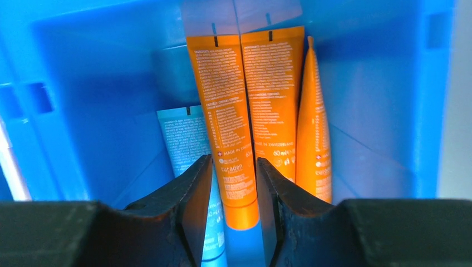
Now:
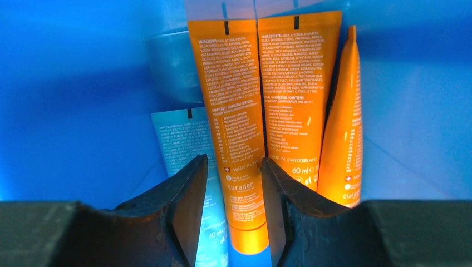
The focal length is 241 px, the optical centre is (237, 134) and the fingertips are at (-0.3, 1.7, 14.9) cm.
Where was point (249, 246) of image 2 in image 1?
[240, 222]
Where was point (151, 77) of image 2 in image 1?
[156, 81]
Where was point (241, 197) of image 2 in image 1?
[232, 177]
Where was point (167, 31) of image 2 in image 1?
[170, 46]
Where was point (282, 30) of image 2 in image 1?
[260, 42]
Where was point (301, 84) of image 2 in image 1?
[277, 83]
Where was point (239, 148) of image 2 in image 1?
[229, 135]
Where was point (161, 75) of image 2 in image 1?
[164, 79]
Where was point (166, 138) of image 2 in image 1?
[170, 131]
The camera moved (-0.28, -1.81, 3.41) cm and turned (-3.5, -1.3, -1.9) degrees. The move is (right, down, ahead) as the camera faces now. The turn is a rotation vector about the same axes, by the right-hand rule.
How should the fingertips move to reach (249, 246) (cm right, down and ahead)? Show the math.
Same point in image 1: (240, 222)
Lens distortion: small
Corrected for the turn = (240, 222) rotated by (3.5, 1.3, 1.9) degrees = (243, 206)
Shift in y = 206 - 246 = -40 px
Pixels from centre = 206 - 134 = 72 px
Depth = (focal length * move down - pixels from centre * move ahead) / shift = (241 * (-1.81) - 72 * 3.41) / (-40) = (-436.21 - 245.52) / (-40) = -681.73 / (-40) = 17.0 cm
Right of the camera = (x - centre x) * depth / focal length = (249 - 237) * 17.0 / 241 = 0.8 cm
Down from the camera = (y - centre y) * depth / focal length = (246 - 134) * 17.0 / 241 = 7.9 cm
Offset = (right, down, depth) - fingertips = (0.8, 7.9, 17.0) - (-0.3, 1.7, 14.9) = (1.1, 6.2, 2.1) cm
Would closing now pinch that exact spot? no
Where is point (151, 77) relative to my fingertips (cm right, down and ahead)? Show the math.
Same point in image 1: (156, 81)
Lens distortion: small
Corrected for the turn = (156, 81) rotated by (3.5, 1.3, 1.9) degrees = (163, 63)
Shift in y = 63 - 77 = -14 px
Pixels from centre = 63 - 134 = -71 px
Depth = (focal length * move down - pixels from centre * move ahead) / shift = (241 * (-1.81) - (-71) * 3.41) / (-14) = (-436.21 - (-242.11)) / (-14) = -194.1 / (-14) = 13.9 cm
Right of the camera = (x - centre x) * depth / focal length = (151 - 237) * 13.9 / 241 = -5.0 cm
Down from the camera = (y - centre y) * depth / focal length = (77 - 134) * 13.9 / 241 = -3.3 cm
Offset = (right, down, depth) - fingertips = (-5.0, -3.3, 13.9) - (-0.3, 1.7, 14.9) = (-4.7, -5.0, -1.0) cm
Would closing now pinch that exact spot? no
